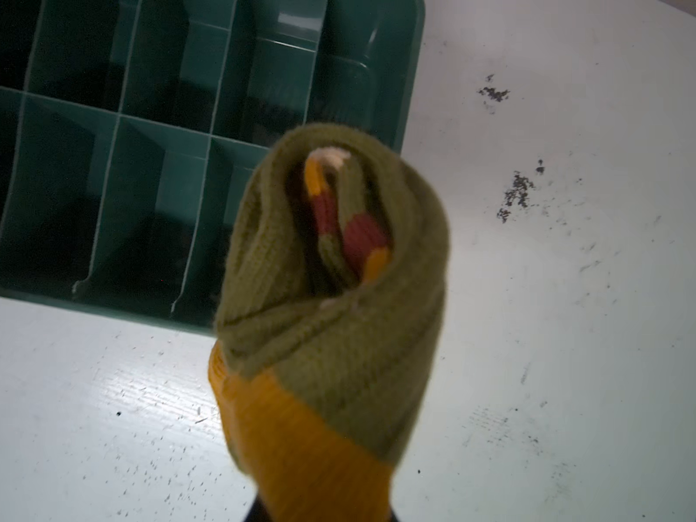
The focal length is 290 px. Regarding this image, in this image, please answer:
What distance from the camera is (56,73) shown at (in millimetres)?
187

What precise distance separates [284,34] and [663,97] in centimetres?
37.3

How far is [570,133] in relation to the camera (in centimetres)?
30.3

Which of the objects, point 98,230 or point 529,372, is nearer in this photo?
point 98,230

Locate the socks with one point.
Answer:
(338,325)

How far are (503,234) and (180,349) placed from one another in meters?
0.315

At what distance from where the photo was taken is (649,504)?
1.072 feet

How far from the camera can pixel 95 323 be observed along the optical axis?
236mm

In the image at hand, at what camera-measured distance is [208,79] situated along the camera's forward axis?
0.809 ft

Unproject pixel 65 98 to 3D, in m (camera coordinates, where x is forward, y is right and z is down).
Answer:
(0.197, -0.212, -0.114)

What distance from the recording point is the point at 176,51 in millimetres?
231

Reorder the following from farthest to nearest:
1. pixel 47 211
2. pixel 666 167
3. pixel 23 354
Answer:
pixel 666 167
pixel 23 354
pixel 47 211

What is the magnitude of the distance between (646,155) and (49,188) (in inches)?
20.96

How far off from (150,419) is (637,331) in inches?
18.53

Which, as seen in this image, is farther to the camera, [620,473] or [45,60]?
[620,473]

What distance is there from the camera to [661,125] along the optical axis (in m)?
0.318

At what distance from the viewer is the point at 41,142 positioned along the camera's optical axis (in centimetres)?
18.6

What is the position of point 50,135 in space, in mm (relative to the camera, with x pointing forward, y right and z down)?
(191, -217, -86)
